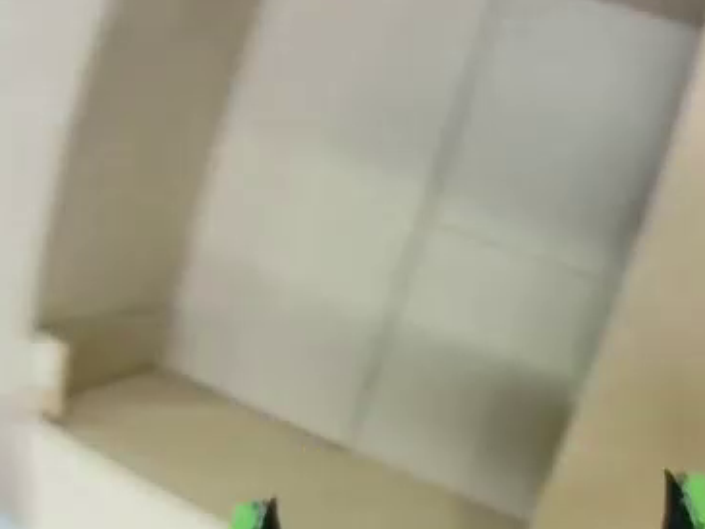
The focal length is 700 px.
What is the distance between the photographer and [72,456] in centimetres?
28.8

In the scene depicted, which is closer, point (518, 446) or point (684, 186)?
point (684, 186)

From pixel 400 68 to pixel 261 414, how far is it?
18.9cm

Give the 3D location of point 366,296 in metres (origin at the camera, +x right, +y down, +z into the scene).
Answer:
(0.006, 0.015, 0.339)

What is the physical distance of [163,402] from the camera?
1.145 feet

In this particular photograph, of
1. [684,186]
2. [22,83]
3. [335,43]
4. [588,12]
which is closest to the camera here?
[684,186]

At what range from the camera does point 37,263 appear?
0.28 metres

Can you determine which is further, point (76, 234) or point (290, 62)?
point (290, 62)

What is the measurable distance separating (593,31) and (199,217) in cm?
22.1

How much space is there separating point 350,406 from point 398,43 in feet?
0.59

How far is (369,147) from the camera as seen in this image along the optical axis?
0.34m

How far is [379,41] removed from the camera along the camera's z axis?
0.33m

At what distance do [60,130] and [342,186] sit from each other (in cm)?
13.6

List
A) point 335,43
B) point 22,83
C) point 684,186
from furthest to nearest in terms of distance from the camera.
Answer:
point 22,83 → point 335,43 → point 684,186

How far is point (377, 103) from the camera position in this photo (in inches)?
13.08

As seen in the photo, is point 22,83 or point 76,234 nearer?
point 76,234

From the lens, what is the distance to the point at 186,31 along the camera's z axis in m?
0.31

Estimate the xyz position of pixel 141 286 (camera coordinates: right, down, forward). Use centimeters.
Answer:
(-10.9, 1.0, 35.5)

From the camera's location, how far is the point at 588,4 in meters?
0.29

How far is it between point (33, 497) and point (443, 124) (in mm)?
262

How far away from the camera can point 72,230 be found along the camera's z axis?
29.5 cm

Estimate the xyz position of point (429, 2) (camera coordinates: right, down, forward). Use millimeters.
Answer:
(34, -126, 320)

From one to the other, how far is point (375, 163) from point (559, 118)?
89 mm
